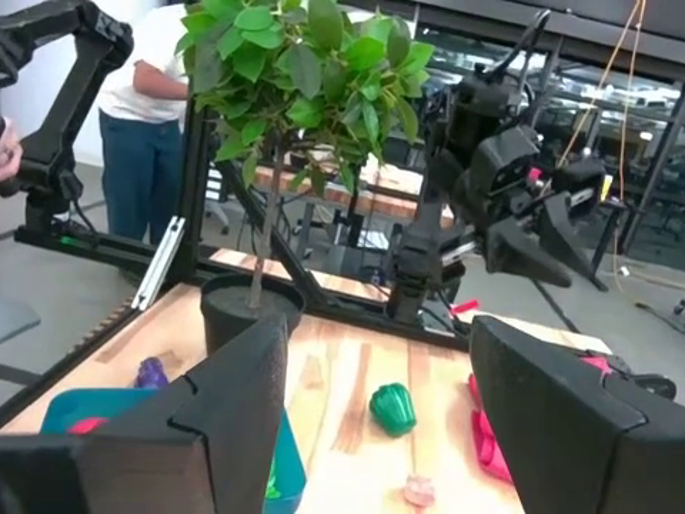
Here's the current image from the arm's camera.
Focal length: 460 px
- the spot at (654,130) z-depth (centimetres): 405
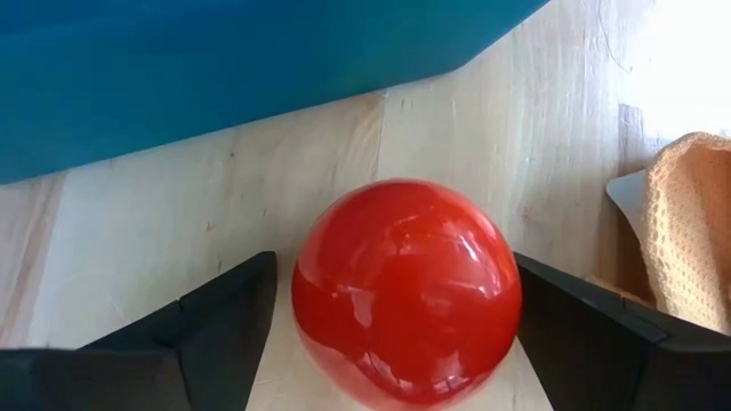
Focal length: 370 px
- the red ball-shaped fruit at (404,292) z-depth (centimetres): 7
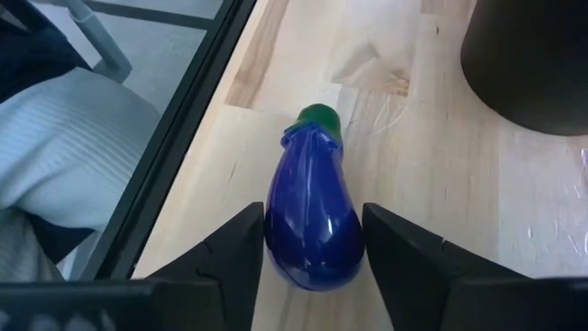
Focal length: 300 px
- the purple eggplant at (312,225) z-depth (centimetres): 9
